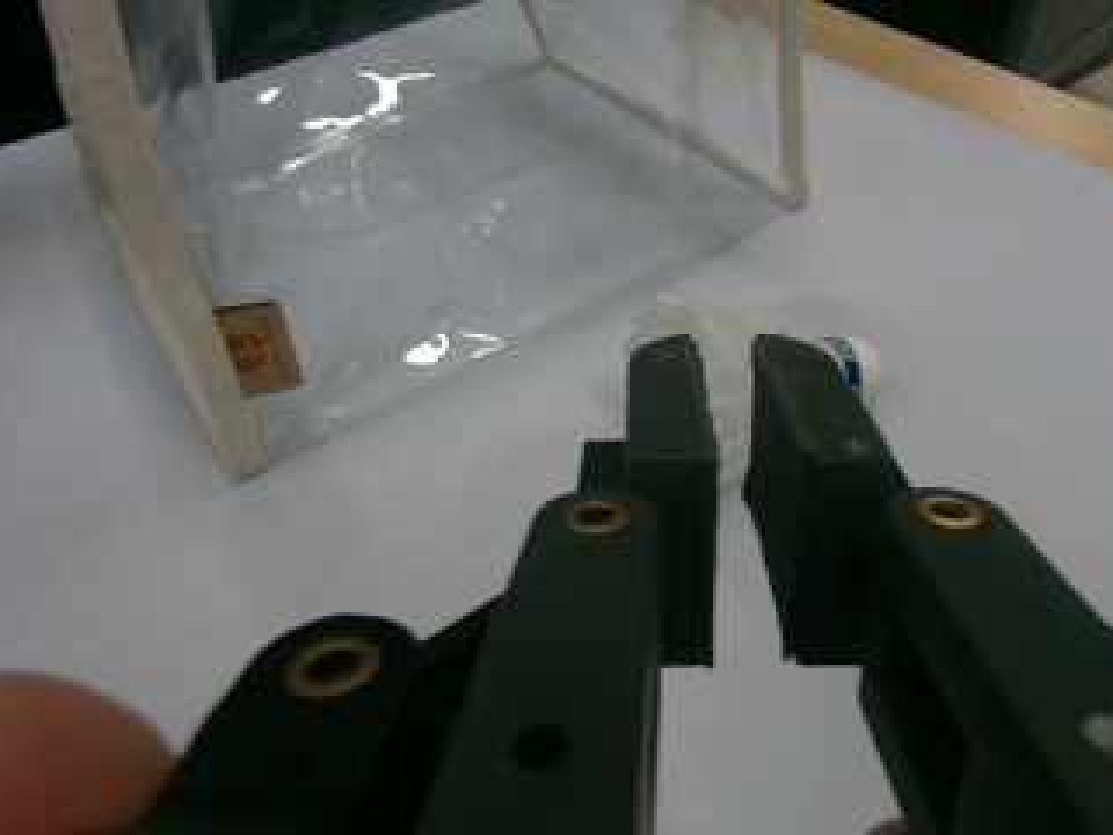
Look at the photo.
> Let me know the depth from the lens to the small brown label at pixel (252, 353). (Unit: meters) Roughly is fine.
0.22 m from the camera.
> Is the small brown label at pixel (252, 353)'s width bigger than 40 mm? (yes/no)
no
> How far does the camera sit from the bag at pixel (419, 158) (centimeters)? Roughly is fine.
It's about 37 cm away.
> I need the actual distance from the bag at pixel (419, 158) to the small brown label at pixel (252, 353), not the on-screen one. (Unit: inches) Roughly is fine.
approx 7 in
